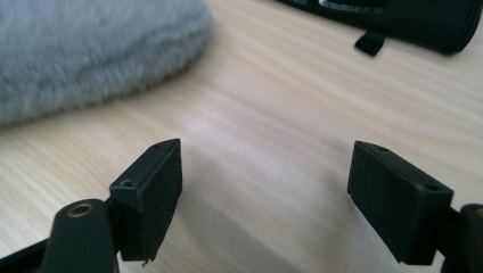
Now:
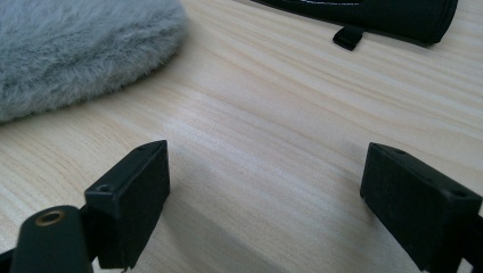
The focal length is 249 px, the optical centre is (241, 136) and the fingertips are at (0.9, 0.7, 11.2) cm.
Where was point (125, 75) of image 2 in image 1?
[153, 75]
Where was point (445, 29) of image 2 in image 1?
[468, 39]
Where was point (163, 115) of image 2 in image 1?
[185, 114]
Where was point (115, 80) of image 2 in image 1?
[143, 80]
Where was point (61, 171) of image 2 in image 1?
[89, 168]
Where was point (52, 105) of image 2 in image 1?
[81, 103]
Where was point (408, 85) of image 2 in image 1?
[428, 95]
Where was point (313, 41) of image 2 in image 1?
[336, 46]
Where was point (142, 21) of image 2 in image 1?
[173, 22]
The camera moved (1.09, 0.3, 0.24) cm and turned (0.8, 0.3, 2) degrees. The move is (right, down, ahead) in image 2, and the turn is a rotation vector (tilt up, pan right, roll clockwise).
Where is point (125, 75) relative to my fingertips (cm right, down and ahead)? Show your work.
Same point in image 1: (153, 75)
Lens distortion: small
With the camera's turn undone = (153, 75) rotated by (-0.8, -0.3, -2) degrees = (150, 82)
Parallax in x = 150 − 125 = 25 px
Pixels from centre = 150 − 241 = -91 px
Depth = (focal length × move right − pixels from centre × move ahead) ÷ parallax = (249 × 1.09 − (-91) × 0.24) ÷ 25 = (271.41 − (-21.84)) ÷ 25 = 293.25 ÷ 25 = 11.7 cm
Right of the camera = (x − centre x) × depth ÷ focal length = (125 − 241) × 11.7 ÷ 249 = -5.5 cm
Down from the camera = (y − centre y) × depth ÷ focal length = (75 − 136) × 11.7 ÷ 249 = -2.9 cm
Offset = (right, down, depth) − fingertips = (-5.5, -2.9, 11.7) − (0.9, 0.7, 11.2) = (-6.4, -3.6, 0.5) cm
Between the fingers? no
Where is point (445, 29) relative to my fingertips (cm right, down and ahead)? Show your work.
Same point in image 1: (468, 39)
Lens distortion: small
With the camera's turn undone = (468, 39) rotated by (-0.8, -0.3, -2) degrees = (461, 36)
Parallax in x = 461 − 445 = 16 px
Pixels from centre = 461 − 241 = 220 px
Depth = (focal length × move right − pixels from centre × move ahead) ÷ parallax = (249 × 1.09 − 220 × 0.24) ÷ 16 = (271.41 − 52.8) ÷ 16 = 218.61 ÷ 16 = 13.7 cm
Right of the camera ≈ 11.4 cm
Down from the camera ≈ -5.9 cm
Offset = (right, down, depth) − fingertips = (11.4, -5.9, 13.7) − (0.9, 0.7, 11.2) = (10.5, -6.6, 2.5) cm
Between the fingers? no
